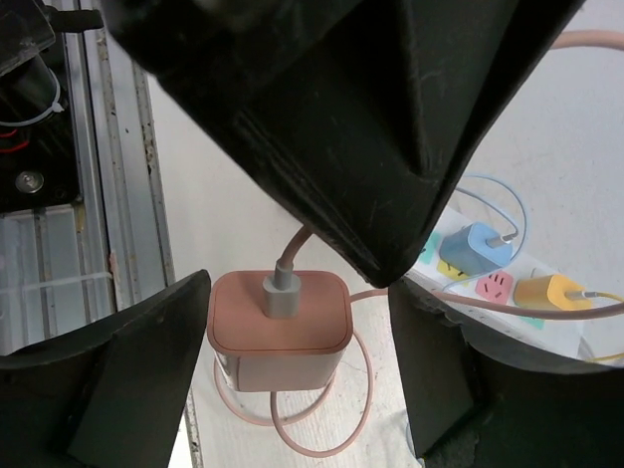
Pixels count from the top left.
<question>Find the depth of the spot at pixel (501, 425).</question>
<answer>about 0.063m</answer>
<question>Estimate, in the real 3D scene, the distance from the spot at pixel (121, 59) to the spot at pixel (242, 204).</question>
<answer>about 0.193m</answer>
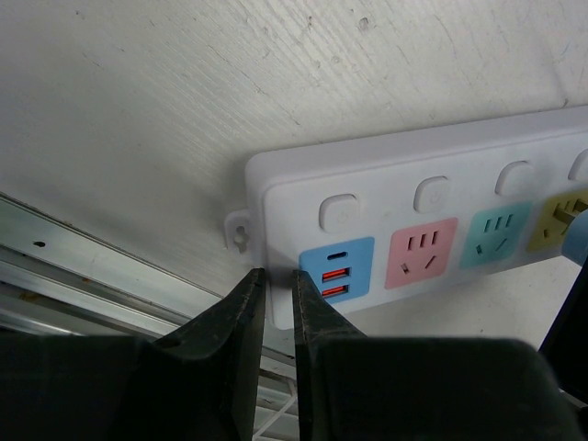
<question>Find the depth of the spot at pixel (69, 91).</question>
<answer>about 0.117m</answer>
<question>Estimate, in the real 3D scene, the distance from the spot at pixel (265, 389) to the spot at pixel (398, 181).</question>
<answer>about 0.170m</answer>
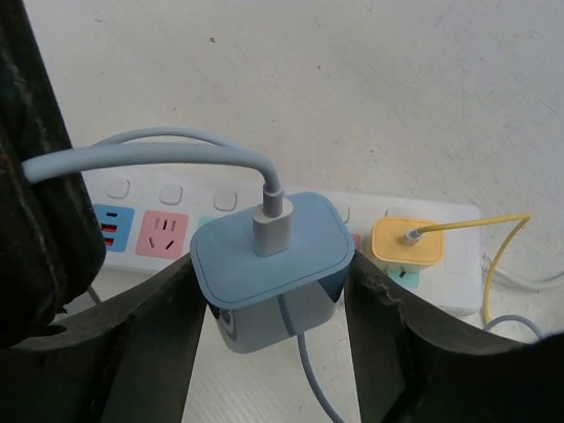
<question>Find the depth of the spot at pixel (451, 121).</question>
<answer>about 0.347m</answer>
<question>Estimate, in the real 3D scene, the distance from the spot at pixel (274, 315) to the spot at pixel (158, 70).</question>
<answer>about 0.333m</answer>
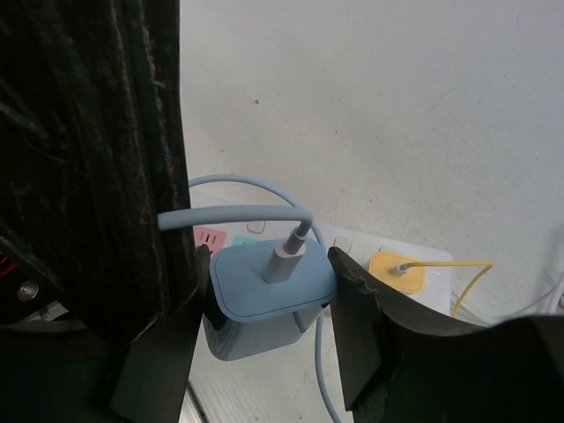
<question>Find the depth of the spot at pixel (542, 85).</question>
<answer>about 0.427m</answer>
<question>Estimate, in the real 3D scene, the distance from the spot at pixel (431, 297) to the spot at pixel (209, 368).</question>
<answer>about 0.209m</answer>
